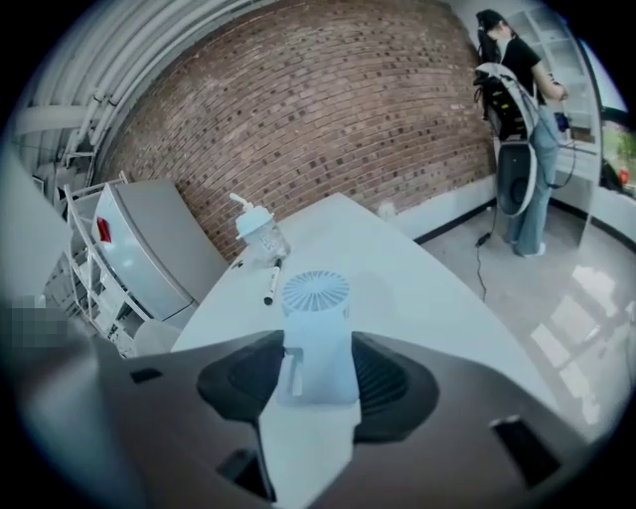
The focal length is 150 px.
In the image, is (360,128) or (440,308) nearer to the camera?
(440,308)

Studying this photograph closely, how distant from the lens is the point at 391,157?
37.50 inches

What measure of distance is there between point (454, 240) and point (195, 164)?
2.295 meters

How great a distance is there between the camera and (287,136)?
2.790 ft

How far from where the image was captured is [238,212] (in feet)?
3.512

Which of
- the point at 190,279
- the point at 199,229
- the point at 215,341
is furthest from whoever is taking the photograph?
the point at 199,229

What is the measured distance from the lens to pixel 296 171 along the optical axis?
97.1 cm

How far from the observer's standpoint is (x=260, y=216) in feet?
1.103

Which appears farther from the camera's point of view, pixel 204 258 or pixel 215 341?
pixel 204 258

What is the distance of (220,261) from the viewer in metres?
1.105

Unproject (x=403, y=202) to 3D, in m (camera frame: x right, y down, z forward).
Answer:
(0.712, -0.464, 1.127)

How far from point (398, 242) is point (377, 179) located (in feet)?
3.362

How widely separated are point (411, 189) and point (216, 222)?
5.410 ft

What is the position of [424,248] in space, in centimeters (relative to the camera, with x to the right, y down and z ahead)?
(98.6, -8.7, 123.6)

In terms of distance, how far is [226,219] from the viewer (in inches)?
42.61

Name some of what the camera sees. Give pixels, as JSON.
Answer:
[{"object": "fan", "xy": [316, 297]}]

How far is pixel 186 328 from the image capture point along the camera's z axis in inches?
13.11

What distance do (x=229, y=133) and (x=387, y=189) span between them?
1.253 meters
